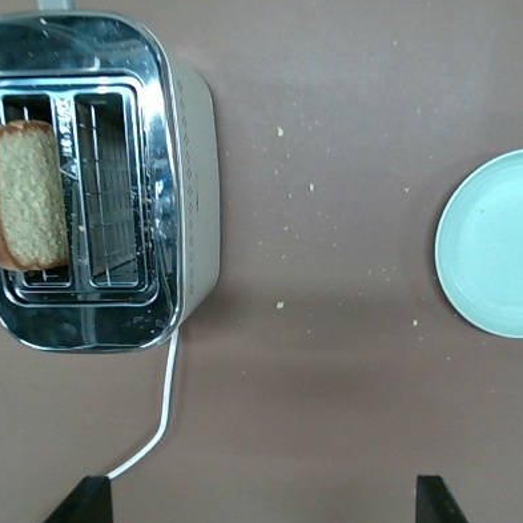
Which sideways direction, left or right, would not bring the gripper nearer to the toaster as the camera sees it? Right
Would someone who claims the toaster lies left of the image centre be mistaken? No
